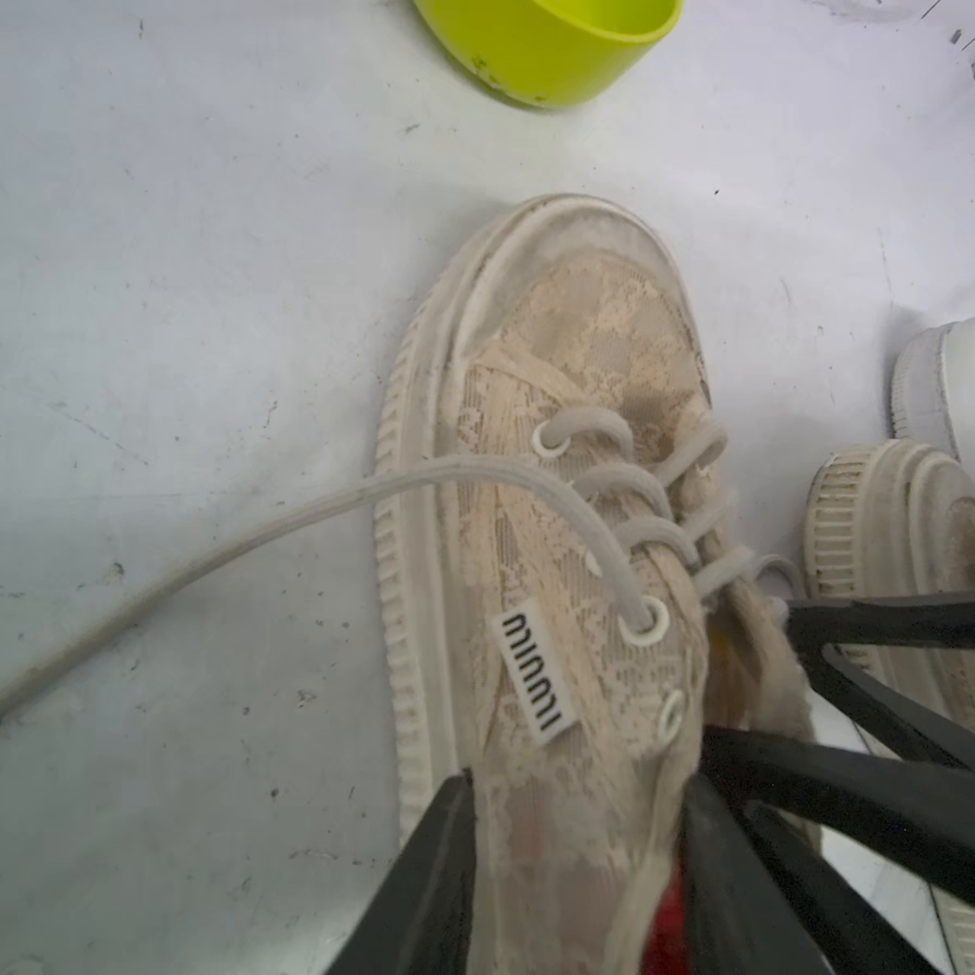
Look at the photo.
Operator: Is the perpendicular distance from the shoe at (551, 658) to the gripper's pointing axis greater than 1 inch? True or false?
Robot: false
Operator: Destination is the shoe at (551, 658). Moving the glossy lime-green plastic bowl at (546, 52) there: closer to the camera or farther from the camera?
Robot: closer
